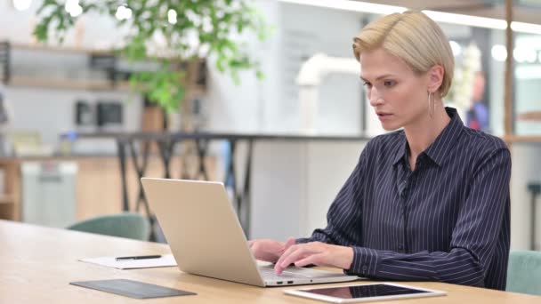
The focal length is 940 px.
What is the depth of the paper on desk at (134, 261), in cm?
215.4
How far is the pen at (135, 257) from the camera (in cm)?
223.8
